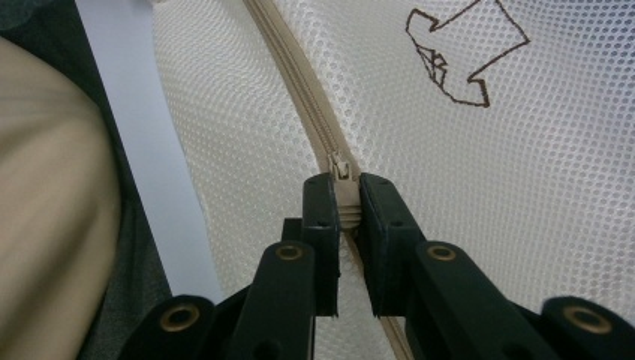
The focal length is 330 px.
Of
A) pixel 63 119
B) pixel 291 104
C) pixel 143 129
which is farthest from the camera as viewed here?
pixel 63 119

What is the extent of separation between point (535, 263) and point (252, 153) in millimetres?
126

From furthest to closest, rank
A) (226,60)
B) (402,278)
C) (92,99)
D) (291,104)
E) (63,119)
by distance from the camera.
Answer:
(92,99) → (63,119) → (226,60) → (291,104) → (402,278)

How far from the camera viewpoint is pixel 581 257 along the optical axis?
134 mm

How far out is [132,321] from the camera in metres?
0.196

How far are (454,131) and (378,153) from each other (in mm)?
59

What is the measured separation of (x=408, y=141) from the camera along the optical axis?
0.443 ft

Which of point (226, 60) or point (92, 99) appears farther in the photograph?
point (92, 99)

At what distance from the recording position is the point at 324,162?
0.335 feet

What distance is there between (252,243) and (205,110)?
0.180 ft

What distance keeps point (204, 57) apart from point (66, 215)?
14.7cm

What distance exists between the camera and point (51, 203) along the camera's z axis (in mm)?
201

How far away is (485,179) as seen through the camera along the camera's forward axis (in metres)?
0.151

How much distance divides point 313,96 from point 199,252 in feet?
0.302

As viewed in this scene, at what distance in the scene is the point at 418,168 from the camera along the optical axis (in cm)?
13.5

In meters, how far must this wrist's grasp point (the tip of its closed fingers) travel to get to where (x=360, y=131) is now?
0.024

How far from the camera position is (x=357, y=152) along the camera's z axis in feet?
0.359

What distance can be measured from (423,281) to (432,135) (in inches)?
3.81

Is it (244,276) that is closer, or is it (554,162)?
(244,276)

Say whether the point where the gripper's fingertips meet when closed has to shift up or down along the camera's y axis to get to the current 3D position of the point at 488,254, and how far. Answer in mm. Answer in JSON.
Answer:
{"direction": "down", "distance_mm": 25}

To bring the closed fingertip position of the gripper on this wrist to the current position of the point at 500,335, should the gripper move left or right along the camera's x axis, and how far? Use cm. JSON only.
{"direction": "right", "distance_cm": 1.9}

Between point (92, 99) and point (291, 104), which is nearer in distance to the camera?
point (291, 104)

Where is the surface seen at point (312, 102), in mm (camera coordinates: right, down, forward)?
(-2, -25, 107)

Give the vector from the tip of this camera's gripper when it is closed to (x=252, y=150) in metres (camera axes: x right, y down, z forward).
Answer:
(-0.031, -0.017, 0.002)

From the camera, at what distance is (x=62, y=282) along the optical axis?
0.642 ft

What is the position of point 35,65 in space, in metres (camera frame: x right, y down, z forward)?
(-0.223, -0.090, 0.256)

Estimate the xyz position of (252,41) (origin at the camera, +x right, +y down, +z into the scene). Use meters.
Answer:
(-0.026, -0.056, 0.130)
